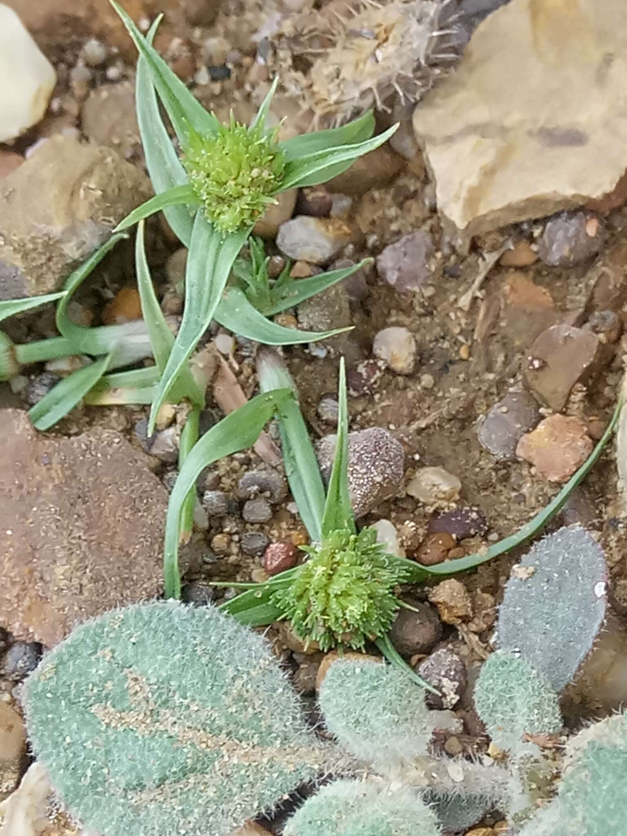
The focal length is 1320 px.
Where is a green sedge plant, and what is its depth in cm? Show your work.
Location: (221, 187)
Edge pixels: (150, 431), (157, 20)
Apparent size = √((157 − 150)² + (431 − 20)²) = 411 px
True size ≈ 4.2 cm
Depth = focal length × true size / apparent size = 1320 × 4.2 / 411 = 13.5 cm
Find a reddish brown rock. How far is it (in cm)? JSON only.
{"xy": [562, 363], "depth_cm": 14.3}
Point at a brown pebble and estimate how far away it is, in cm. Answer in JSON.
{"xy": [556, 447], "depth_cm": 14.1}
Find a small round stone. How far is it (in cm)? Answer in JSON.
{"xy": [444, 678], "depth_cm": 13.6}
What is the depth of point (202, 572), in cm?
14.4
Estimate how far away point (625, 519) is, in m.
0.139
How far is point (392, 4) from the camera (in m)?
0.145
